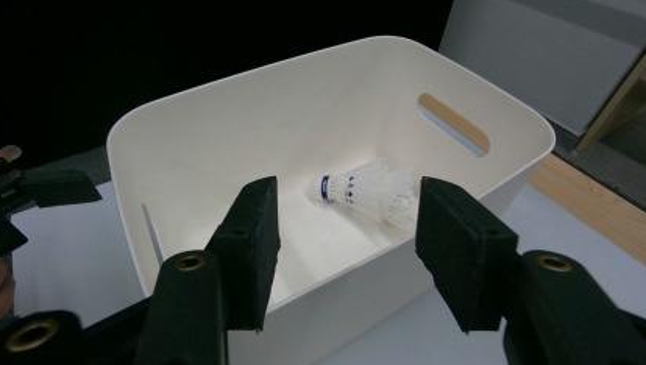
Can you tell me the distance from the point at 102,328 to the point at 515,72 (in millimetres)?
1593

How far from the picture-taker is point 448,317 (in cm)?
28.4

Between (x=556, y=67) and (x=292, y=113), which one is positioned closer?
(x=292, y=113)

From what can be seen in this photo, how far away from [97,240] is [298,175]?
21.1 centimetres

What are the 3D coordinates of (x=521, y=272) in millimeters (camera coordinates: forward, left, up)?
(66, -38, -17)

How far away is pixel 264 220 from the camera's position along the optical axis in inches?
3.22

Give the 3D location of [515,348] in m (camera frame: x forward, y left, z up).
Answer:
(0.066, -0.037, -0.032)

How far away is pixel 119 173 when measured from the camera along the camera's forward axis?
199mm

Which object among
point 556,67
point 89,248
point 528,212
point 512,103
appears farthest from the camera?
point 556,67

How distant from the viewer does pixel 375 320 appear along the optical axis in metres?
0.267

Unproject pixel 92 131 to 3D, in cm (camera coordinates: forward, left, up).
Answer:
(98.6, 68.0, 15.0)

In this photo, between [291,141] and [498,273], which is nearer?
[498,273]

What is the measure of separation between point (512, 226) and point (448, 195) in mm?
307

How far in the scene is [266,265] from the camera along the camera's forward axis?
0.272 ft

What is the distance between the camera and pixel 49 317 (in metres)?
0.056

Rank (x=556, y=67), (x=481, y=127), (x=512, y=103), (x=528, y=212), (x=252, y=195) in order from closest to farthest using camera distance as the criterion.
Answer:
(x=252, y=195) → (x=512, y=103) → (x=481, y=127) → (x=528, y=212) → (x=556, y=67)

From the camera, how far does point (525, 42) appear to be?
127.1cm

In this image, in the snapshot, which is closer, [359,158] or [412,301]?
[412,301]

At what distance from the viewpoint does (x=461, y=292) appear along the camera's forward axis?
0.076 meters

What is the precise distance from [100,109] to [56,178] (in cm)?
90.2

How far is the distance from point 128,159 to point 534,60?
146.7cm

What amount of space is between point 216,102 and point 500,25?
1.417 meters

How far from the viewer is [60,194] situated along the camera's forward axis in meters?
0.216
